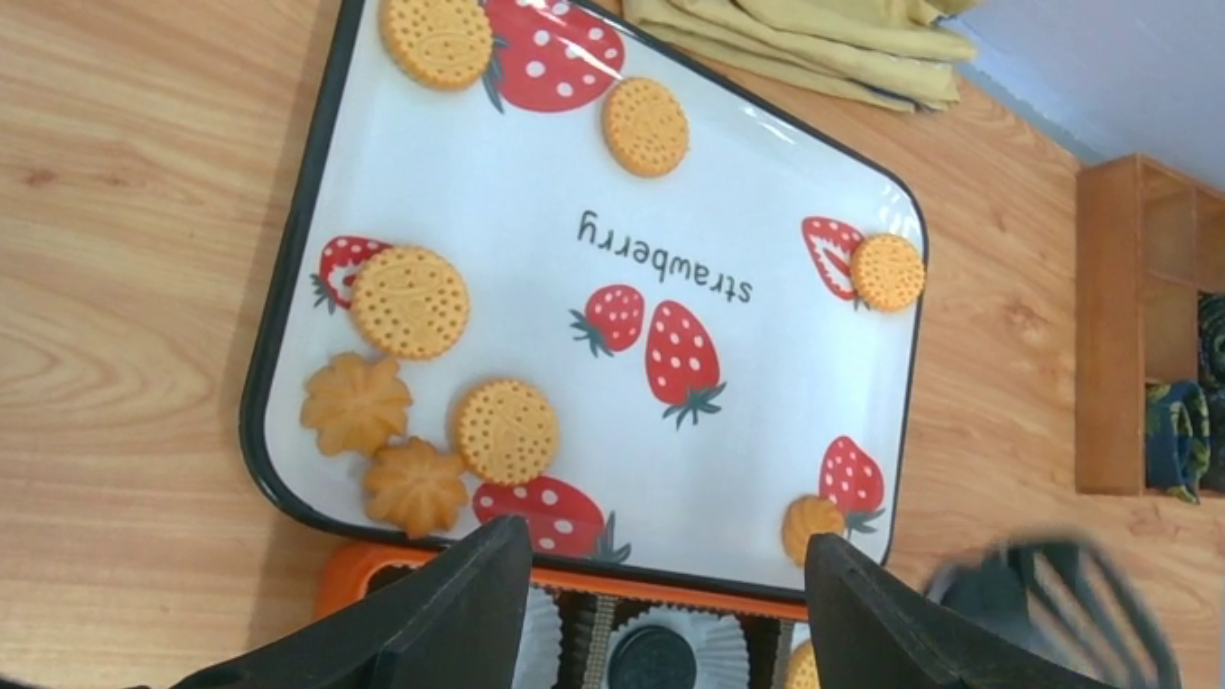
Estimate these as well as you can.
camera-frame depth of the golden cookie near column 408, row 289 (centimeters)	32.5
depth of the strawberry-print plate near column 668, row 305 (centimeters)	40.5
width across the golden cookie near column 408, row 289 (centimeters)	4.7
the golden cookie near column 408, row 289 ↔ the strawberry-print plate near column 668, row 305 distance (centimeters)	13.5
